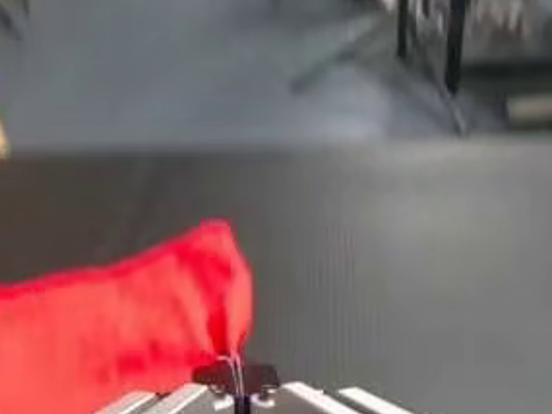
Query: Which is closer to the camera if you compare the surface at 392,62 and the surface at 504,366?
Result: the surface at 504,366
Query: Which of the two, the surface at 442,167 or the red T-shirt near 64,362, is further from the camera?
Result: the surface at 442,167
Query: Find the distance between the black table near 549,281 and the camera. Give it in inches.
Result: 10.5 inches
Query: Is the surface at 500,209 at a shallower depth than the surface at 68,66?
Result: yes
